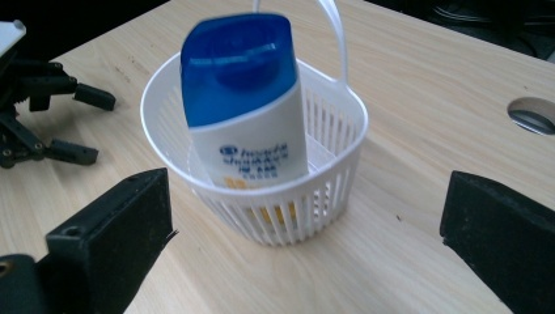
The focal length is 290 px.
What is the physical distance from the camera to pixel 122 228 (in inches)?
2.56

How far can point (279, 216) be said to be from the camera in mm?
176

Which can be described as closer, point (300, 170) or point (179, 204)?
point (300, 170)

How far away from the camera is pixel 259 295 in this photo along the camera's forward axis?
0.210 meters

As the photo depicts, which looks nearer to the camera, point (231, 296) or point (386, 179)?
point (231, 296)

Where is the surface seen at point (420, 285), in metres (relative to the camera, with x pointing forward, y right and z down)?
(0.199, 0.101, 0.091)

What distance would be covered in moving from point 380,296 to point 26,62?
15.34 inches

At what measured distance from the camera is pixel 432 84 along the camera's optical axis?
1.000 ft

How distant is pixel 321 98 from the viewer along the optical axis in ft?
0.666

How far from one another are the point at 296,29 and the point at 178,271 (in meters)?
0.333

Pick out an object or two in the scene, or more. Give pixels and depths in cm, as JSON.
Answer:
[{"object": "bottle", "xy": [245, 104], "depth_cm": 12.2}, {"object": "basket", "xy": [288, 216], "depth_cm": 17.4}]

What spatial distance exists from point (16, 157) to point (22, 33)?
0.108 metres

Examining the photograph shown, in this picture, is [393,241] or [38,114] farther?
[38,114]

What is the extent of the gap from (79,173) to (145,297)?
0.531 ft

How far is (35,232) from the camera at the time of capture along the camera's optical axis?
0.264 metres

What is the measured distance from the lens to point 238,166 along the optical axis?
14.4 cm

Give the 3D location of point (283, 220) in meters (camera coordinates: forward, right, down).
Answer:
(0.181, 0.004, 0.041)

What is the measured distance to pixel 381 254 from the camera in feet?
0.703
